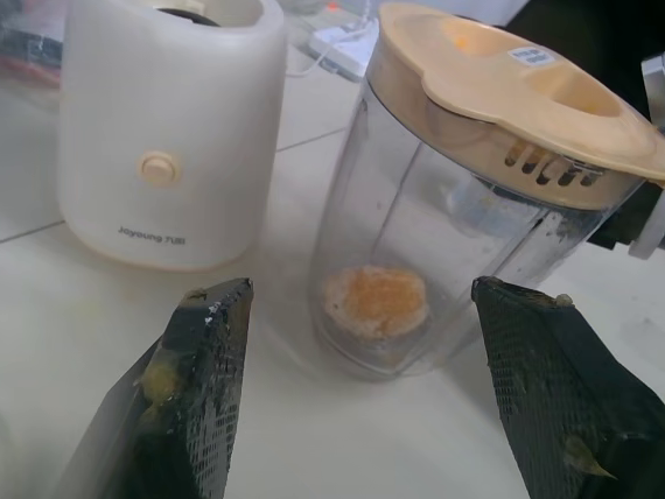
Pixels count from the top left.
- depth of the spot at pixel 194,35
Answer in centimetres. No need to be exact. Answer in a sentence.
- The photo places the spot at pixel 194,35 at a depth of 21 centimeters.
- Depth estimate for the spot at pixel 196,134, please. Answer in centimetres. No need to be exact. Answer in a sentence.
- The range from the camera to the spot at pixel 196,134 is 24 centimeters.
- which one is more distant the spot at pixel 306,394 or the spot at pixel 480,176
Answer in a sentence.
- Out of the spot at pixel 306,394 and the spot at pixel 480,176, the one further from the camera is the spot at pixel 306,394.
